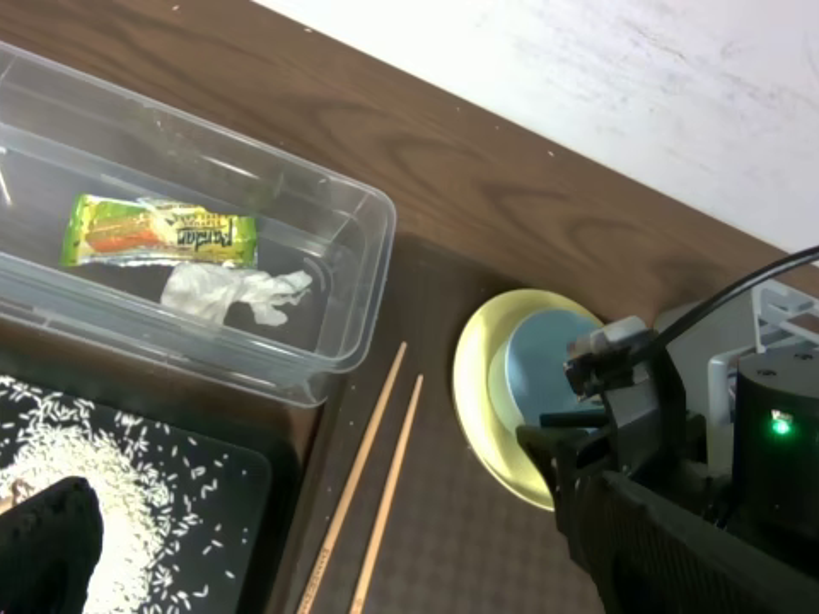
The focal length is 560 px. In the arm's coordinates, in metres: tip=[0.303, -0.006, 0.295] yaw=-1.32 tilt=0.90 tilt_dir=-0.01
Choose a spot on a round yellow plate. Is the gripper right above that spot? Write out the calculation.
Round yellow plate: at (492, 324)
Spot straight below the gripper: (187, 529)
Error right in the picture ≈ 0.232 m
Error up in the picture ≈ 0.166 m
Picture right, in the arm's axes = (cos(yaw), sin(yaw)) = (cos(-1.32), sin(-1.32)) = (0.248, -0.969)
Picture up, in the arm's axes = (-sin(yaw), cos(yaw)) = (0.969, 0.248)
Move = error right · picture right + error up · picture up = 0.232 · (0.248, -0.969) + 0.166 · (0.969, 0.248) = (0.218, -0.184) m
Goal = tip + move = (0.303, -0.006) + (0.218, -0.184) = (0.521, -0.190) m
Length of the move = √(0.218² + (-0.184)²) = 0.285 m
Lined up (within 0.02 m)? 0.285 ≥ 0.02, so no
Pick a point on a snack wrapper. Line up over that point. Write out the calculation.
Snack wrapper: at (151, 231)
Spot straight below the gripper: (187, 529)
Error right in the picture ≈ -0.050 m
Error up in the picture ≈ 0.205 m
Picture right, in the arm's axes = (cos(yaw), sin(yaw)) = (cos(-1.32), sin(-1.32)) = (0.248, -0.969)
Picture up, in the arm's axes = (-sin(yaw), cos(yaw)) = (0.969, 0.248)
Move = error right · picture right + error up · picture up = -0.050 · (0.248, -0.969) + 0.205 · (0.969, 0.248) = (0.186, 0.099) m
Goal = tip + move = (0.303, -0.006) + (0.186, 0.099) = (0.489, 0.093) m
Length of the move = √(0.186² + 0.099²) = 0.211 m
Lined up to begin with (within 0.02 m)? 0.211 ≥ 0.02, so no
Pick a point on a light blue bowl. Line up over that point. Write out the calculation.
Light blue bowl: at (526, 382)
Spot straight below the gripper: (187, 529)
Error right in the picture ≈ 0.234 m
Error up in the picture ≈ 0.106 m
Picture right, in the arm's axes = (cos(yaw), sin(yaw)) = (cos(-1.32), sin(-1.32)) = (0.248, -0.969)
Picture up, in the arm's axes = (-sin(yaw), cos(yaw)) = (0.969, 0.248)
Move = error right · picture right + error up · picture up = 0.234 · (0.248, -0.969) + 0.106 · (0.969, 0.248) = (0.161, -0.200) m
Goal = tip + move = (0.303, -0.006) + (0.161, -0.200) = (0.464, -0.206) m
Length of the move = √(0.161² + (-0.200)²) = 0.257 m
Lined up to begin with (within 0.02 m)? 0.257 ≥ 0.02, so no
